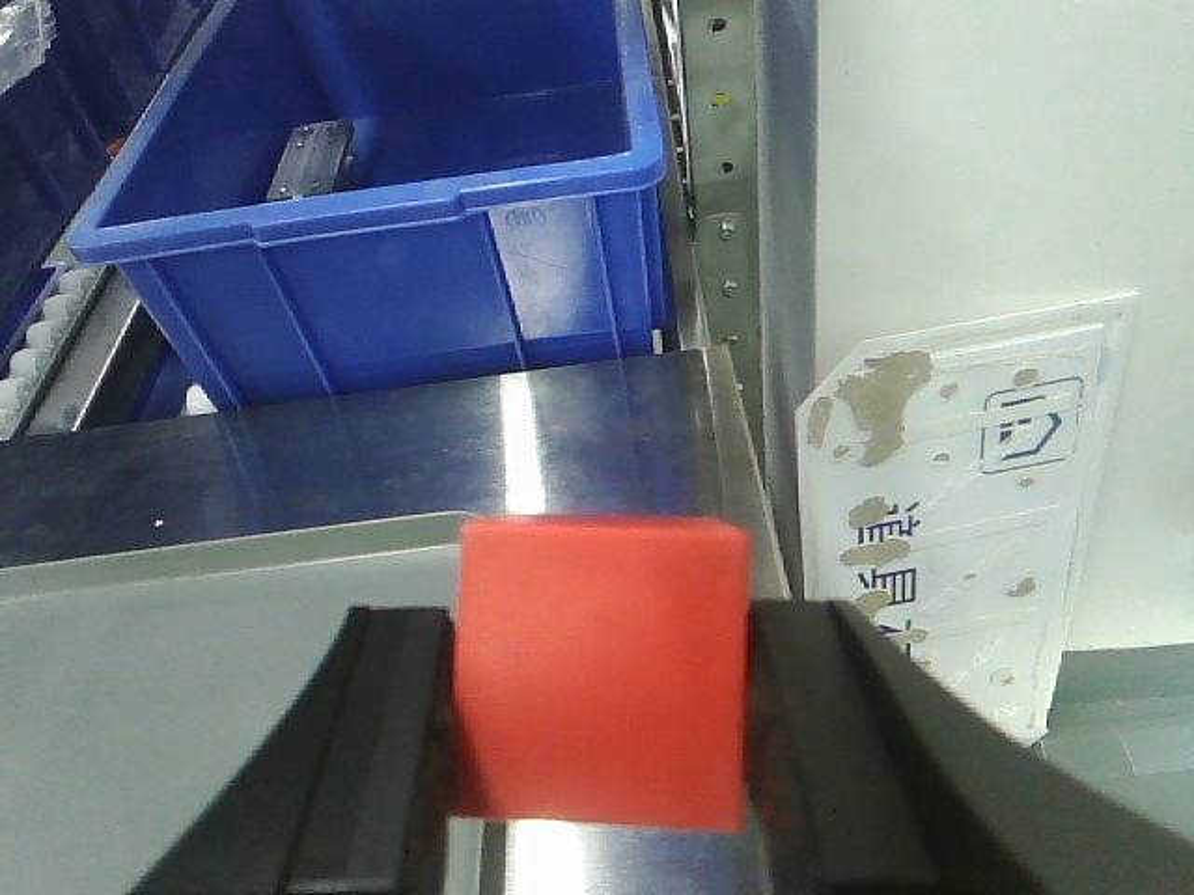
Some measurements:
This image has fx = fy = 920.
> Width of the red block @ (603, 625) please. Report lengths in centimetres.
3.2
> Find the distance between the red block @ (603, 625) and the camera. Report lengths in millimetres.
102
